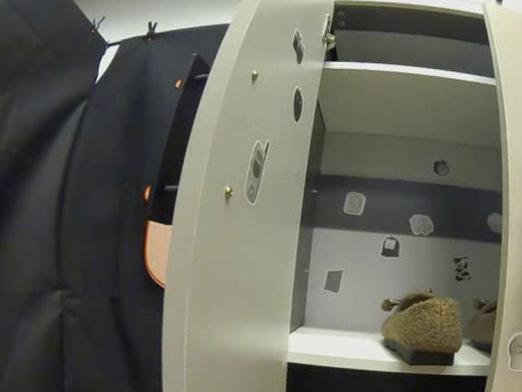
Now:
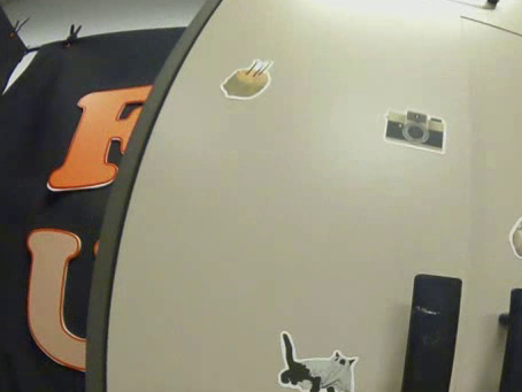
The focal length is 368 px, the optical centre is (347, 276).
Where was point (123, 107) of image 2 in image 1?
hidden
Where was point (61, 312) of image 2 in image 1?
hidden
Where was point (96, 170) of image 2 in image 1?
hidden
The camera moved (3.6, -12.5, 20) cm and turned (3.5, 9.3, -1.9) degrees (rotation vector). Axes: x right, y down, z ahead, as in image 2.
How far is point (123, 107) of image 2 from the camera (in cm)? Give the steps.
Match in image 1: hidden, so can't triangulate
Estimated depth ≈ 68.9 cm
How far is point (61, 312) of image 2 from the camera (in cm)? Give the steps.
Match in image 1: hidden, so can't triangulate
Estimated depth ≈ 62.3 cm
